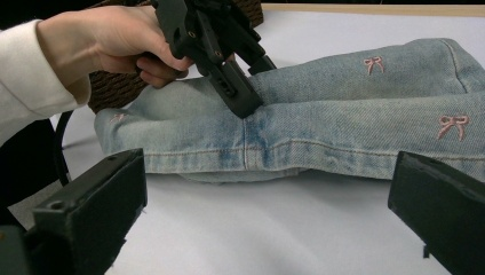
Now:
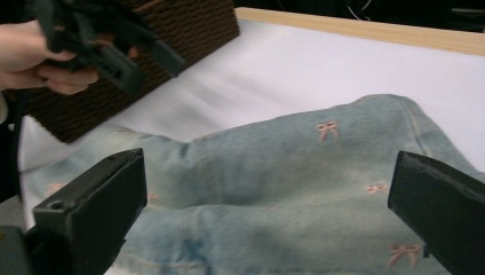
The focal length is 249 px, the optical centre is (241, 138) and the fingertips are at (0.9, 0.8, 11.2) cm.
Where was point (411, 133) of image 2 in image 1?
[452, 68]
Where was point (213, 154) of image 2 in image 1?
[265, 85]
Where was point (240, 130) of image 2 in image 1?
[290, 66]
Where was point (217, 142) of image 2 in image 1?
[269, 76]
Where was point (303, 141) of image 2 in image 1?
[351, 74]
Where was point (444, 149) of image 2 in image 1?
[483, 82]
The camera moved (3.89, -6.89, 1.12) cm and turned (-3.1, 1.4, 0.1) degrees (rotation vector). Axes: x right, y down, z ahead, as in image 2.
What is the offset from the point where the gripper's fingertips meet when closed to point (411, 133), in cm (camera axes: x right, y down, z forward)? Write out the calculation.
Match in image 1: (452, 68)
Lens distortion: small
Without the rotation = (452, 68) rotated by (3.1, -1.4, -0.1) degrees = (445, 54)
Shift in y = 54 - 133 = -79 px
Pixels from centre = 54 - 138 = -84 px
Depth = (focal length · move down - pixels from centre · move ahead) / shift = (249 · (-6.89) - (-84) · 1.12) / (-79) = (-1715.61 - (-94.08)) / (-79) = -1621.53 / (-79) = 20.5 cm
Right of the camera = (x - centre x) · depth / focal length = (411 - 241) · 20.5 / 249 = 14.0 cm
Down from the camera = (y - centre y) · depth / focal length = (133 - 138) · 20.5 / 249 = -0.4 cm
Offset = (right, down, depth) - fingertips = (14.0, -0.4, 20.5) - (0.9, 0.8, 11.2) = (13.1, -1.2, 9.3) cm
Is that point where the fingertips would close? no
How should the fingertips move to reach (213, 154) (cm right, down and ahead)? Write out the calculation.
Match in image 1: (265, 85)
Lens distortion: small
Without the rotation = (265, 85) rotated by (3.1, -1.4, -0.1) degrees = (259, 71)
Shift in y = 71 - 154 = -83 px
Pixels from centre = 71 - 138 = -67 px
Depth = (focal length · move down - pixels from centre · move ahead) / shift = (249 · (-6.89) - (-67) · 1.12) / (-83) = (-1715.61 - (-75.04)) / (-83) = -1640.57 / (-83) = 19.8 cm
Right of the camera = (x - centre x) · depth / focal length = (213 - 241) · 19.8 / 249 = -2.2 cm
Down from the camera = (y - centre y) · depth / focal length = (154 - 138) · 19.8 / 249 = 1.3 cm
Offset = (right, down, depth) - fingertips = (-2.2, 1.3, 19.8) - (0.9, 0.8, 11.2) = (-3.1, 0.5, 8.6) cm
Is that point where the fingertips would close? no
